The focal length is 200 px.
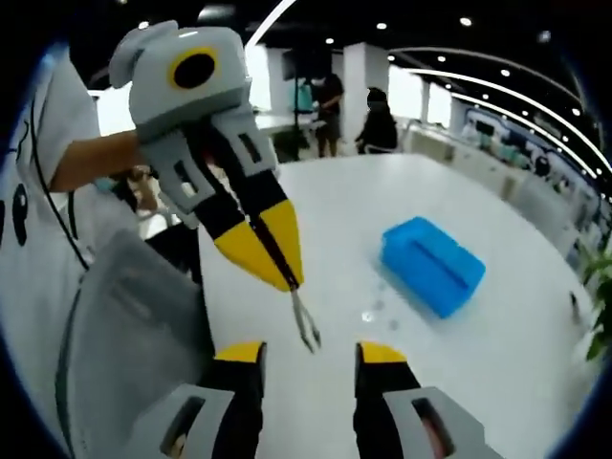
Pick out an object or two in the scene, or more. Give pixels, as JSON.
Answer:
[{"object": "tweezers", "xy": [300, 316]}]

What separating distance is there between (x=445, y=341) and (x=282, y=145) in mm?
2773

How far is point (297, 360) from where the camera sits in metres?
0.213

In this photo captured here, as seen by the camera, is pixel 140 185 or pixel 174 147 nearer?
pixel 174 147

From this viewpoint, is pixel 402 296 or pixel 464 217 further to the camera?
pixel 464 217

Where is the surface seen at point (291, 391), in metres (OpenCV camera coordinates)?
(-0.020, 0.166, 0.183)

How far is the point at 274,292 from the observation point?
0.958 feet

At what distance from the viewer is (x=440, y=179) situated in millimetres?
689

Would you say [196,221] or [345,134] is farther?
[345,134]

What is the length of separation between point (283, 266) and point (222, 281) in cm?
23.0

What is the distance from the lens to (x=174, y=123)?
0.287 feet

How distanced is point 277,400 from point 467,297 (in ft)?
0.899

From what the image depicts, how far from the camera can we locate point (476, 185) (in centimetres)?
70.0

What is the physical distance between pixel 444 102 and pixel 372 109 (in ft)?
16.375

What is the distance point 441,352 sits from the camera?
205 mm

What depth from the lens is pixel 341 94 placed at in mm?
1950

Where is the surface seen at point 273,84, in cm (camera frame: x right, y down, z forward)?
(-70.8, -324.3, 316.5)

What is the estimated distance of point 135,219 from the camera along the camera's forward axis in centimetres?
67.4
